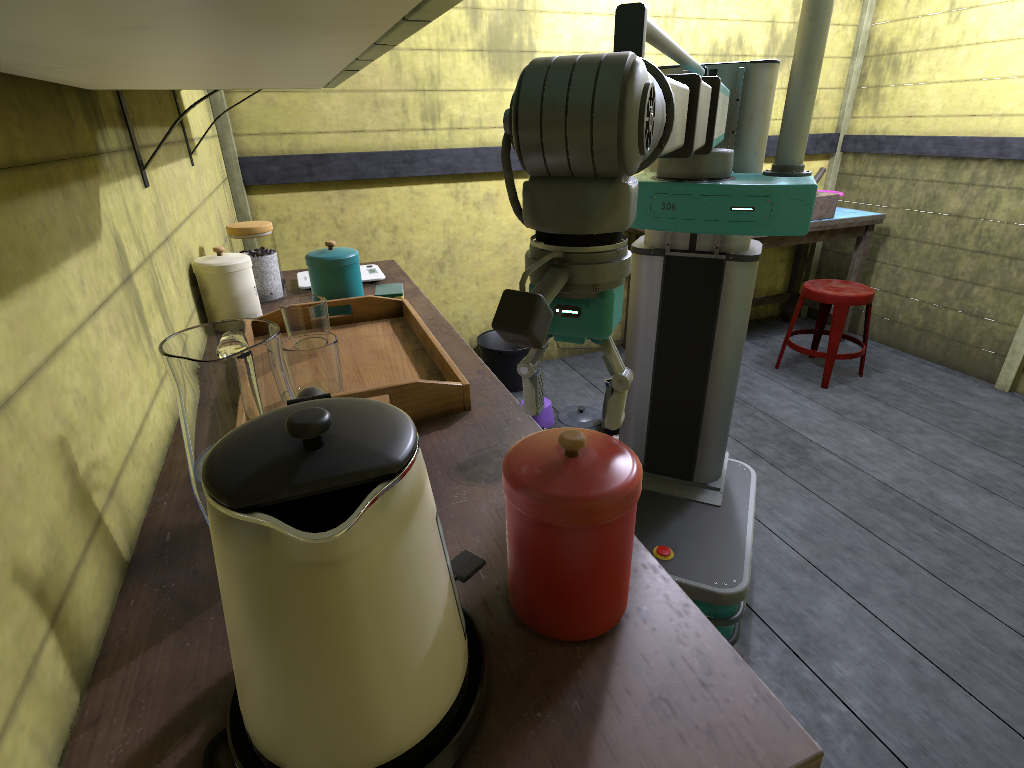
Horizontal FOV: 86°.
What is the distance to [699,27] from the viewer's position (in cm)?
259.3

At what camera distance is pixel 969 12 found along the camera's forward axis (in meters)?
2.477

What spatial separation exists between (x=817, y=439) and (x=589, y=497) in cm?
220.8

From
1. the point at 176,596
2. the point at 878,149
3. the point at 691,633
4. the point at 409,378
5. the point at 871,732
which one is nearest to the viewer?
the point at 691,633

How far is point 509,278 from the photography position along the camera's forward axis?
2.752 metres

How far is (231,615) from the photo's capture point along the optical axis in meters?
0.305

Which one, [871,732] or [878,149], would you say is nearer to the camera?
[871,732]

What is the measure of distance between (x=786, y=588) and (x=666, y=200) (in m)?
1.156

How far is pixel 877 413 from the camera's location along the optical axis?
241.8 cm

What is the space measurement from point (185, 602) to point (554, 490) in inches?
14.13

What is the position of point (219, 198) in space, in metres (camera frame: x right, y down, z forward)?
(-0.939, -0.595, 1.753)

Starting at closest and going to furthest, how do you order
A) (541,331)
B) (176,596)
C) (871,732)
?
1. (541,331)
2. (176,596)
3. (871,732)

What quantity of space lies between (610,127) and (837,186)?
3624 millimetres

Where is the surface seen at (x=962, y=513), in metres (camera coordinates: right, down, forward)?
(1.490, 0.428, 1.807)

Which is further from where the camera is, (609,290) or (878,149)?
(878,149)

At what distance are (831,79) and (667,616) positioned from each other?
3.510 meters

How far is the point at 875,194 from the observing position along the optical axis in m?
3.020

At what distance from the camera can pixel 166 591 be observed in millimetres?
502

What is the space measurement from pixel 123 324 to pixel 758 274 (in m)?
3.385

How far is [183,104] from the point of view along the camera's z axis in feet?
4.583

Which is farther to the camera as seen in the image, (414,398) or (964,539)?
(964,539)

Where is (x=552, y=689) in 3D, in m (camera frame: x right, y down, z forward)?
(0.030, 0.228, 0.408)

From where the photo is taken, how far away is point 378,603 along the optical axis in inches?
11.70
